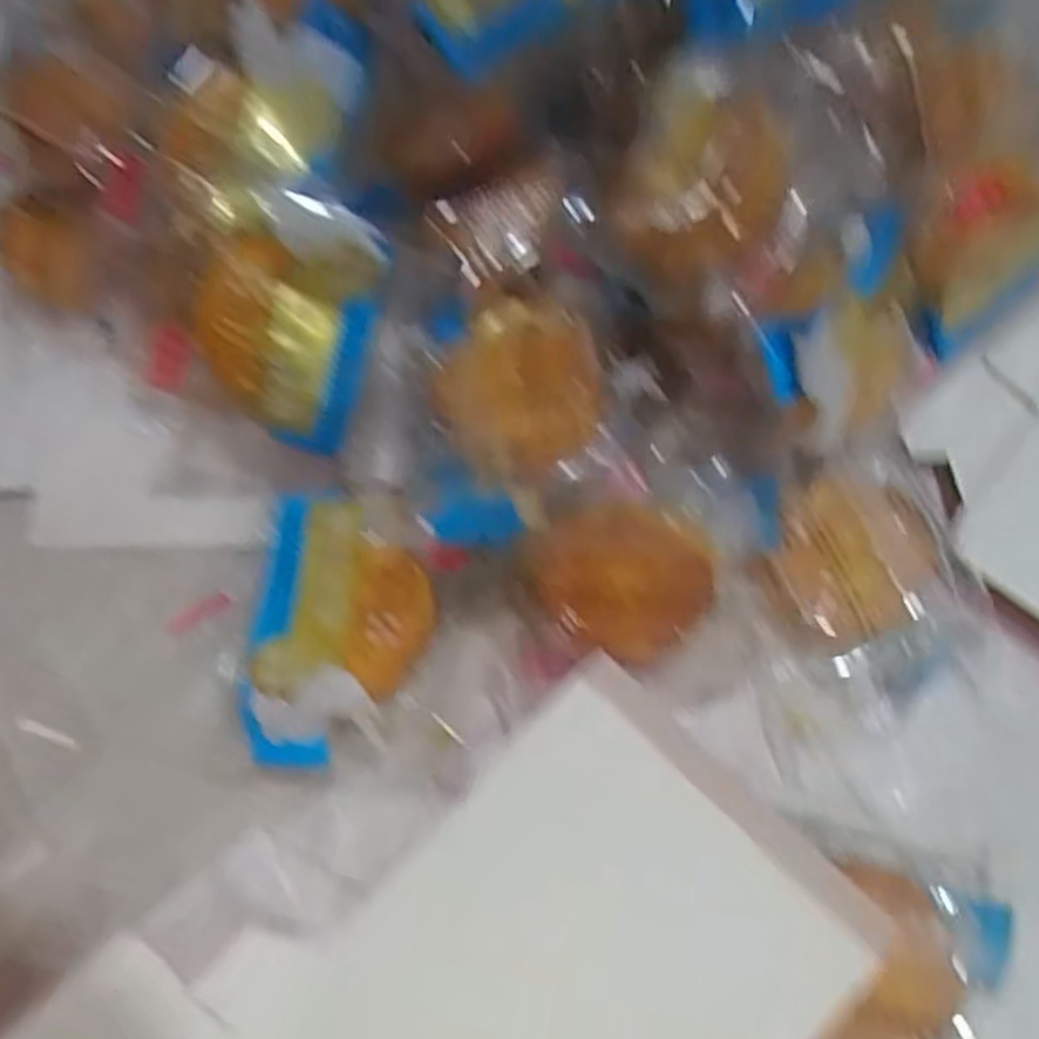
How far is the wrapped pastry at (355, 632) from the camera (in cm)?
32.5
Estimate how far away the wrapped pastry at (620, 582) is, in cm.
31.5
